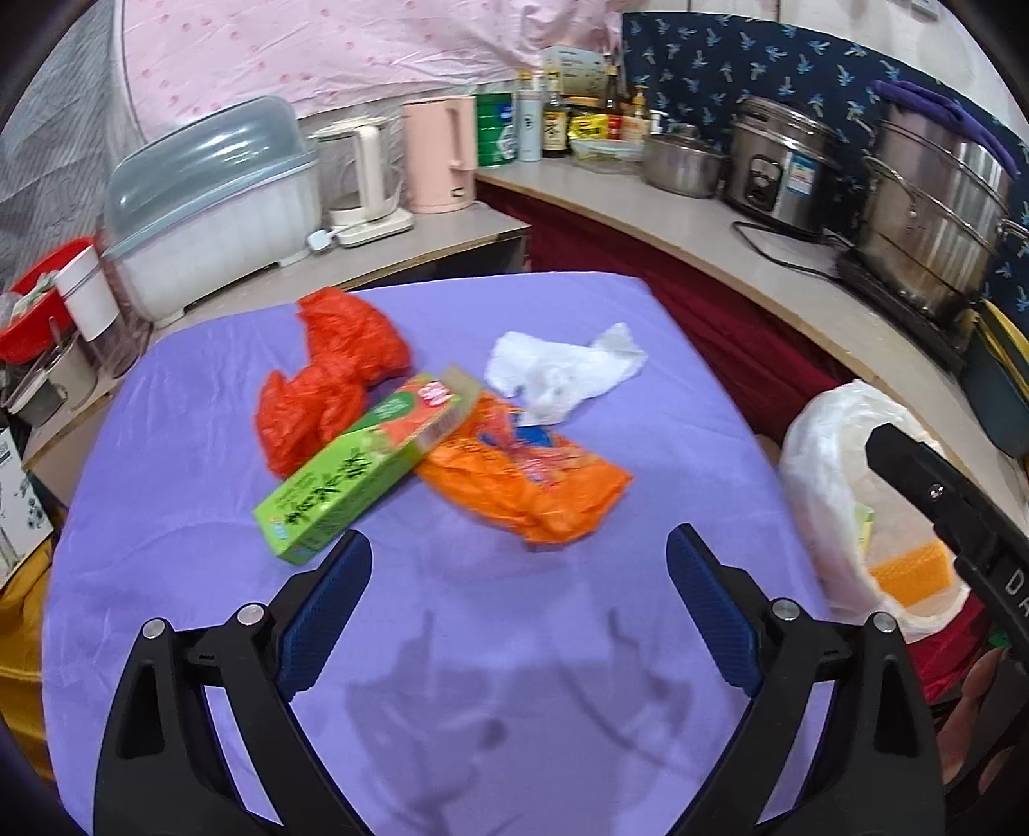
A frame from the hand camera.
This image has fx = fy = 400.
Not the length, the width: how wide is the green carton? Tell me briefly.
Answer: 44 millimetres wide.
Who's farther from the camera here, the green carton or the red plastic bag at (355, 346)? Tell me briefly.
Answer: The red plastic bag, I'd say.
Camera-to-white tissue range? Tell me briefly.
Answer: It's roughly 289 millimetres from the lens.
